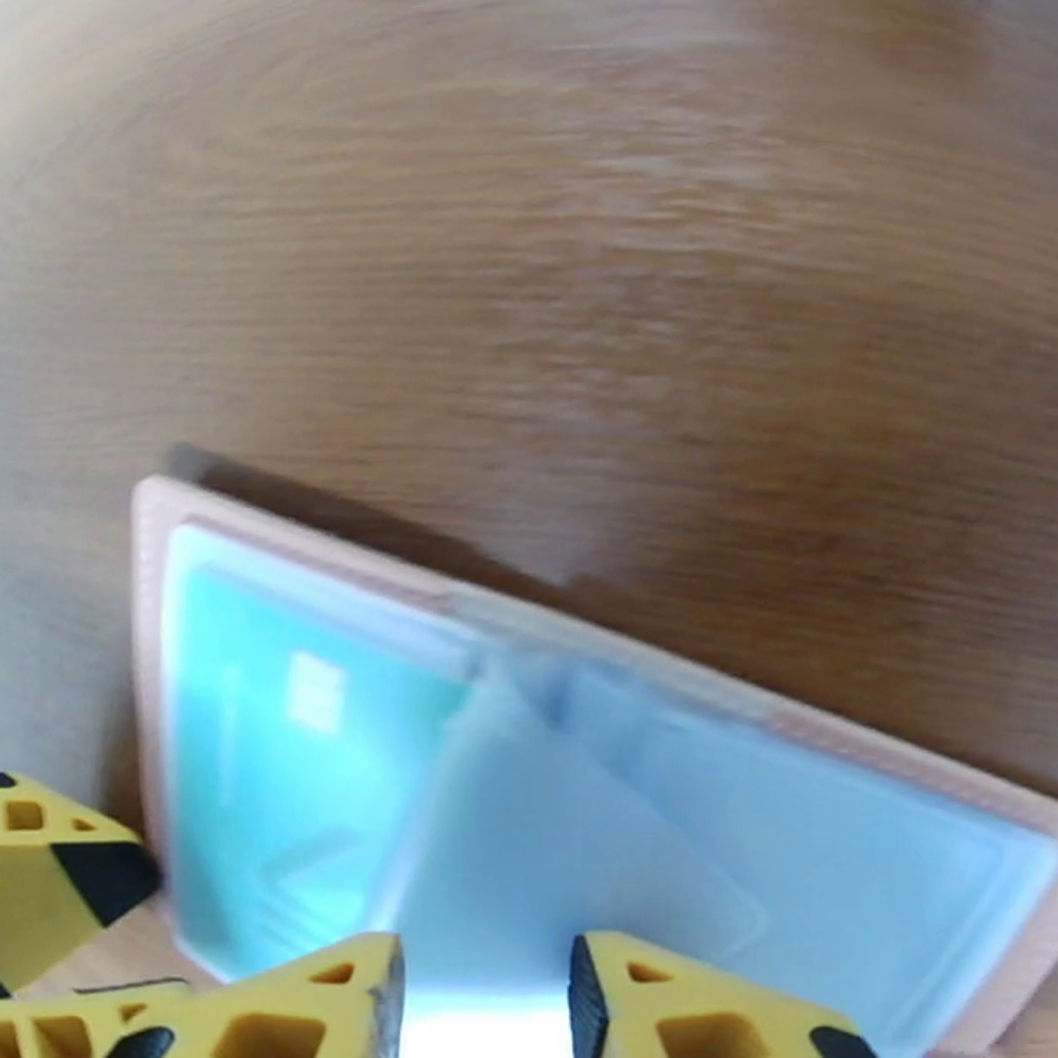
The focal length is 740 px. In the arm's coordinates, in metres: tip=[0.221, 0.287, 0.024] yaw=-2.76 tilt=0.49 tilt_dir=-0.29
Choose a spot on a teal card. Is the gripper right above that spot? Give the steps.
Teal card: pixel (284, 733)
Spot straight below the gripper: (560, 896)
Gap right in the image ≈ -0.045 m
Gap up in the image ≈ 0.020 m
Image right, in the arm's axes = (cos(yaw), sin(yaw)) = (cos(-2.76), sin(-2.76)) = (-0.928, -0.372)
Image up, in the arm's axes = (-sin(yaw), cos(yaw)) = (0.372, -0.928)
Move = gap right × image right + gap up × image up = -0.045 × (-0.928, -0.372) + 0.020 × (0.372, -0.928) = (0.049, -0.002) m
Goal = tip + move = (0.221, 0.287) + (0.049, -0.002) = (0.270, 0.285) m
Distance to move = √(0.049² + (-0.002)²) = 0.049 m
Lined up (within 0.02 m)? 0.049 ≥ 0.02, so no
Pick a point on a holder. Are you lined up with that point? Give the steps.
Holder: pixel (148, 609)
Spot straight below the gripper: (560, 896)
Gap right in the image ≈ -0.077 m
Gap up in the image ≈ 0.037 m
Image right, in the arm's axes = (cos(yaw), sin(yaw)) = (cos(-2.76), sin(-2.76)) = (-0.928, -0.372)
Image up, in the arm's axes = (-sin(yaw), cos(yaw)) = (0.372, -0.928)
Move = gap right × image right + gap up × image up = -0.077 × (-0.928, -0.372) + 0.037 × (0.372, -0.928) = (0.085, -0.006) m
Goal = tip + move = (0.221, 0.287) + (0.085, -0.006) = (0.306, 0.281) m
Distance to move = √(0.085² + (-0.006)²) = 0.085 m
Lined up (within 0.02 m)? 0.085 ≥ 0.02, so no
